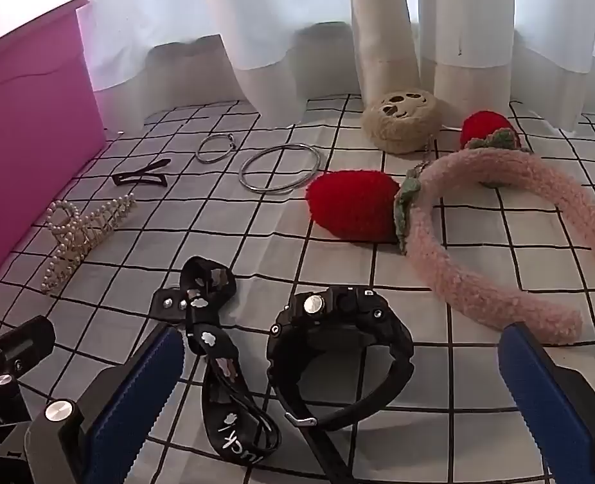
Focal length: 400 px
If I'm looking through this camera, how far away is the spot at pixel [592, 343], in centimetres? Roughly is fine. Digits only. 18
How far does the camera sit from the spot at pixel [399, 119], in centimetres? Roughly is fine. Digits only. 31
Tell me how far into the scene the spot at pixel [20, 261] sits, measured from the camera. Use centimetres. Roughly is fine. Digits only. 31
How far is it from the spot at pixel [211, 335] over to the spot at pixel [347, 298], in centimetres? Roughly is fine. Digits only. 8
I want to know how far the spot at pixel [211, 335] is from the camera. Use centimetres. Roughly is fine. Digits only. 20
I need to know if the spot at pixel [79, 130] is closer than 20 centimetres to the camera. Nope
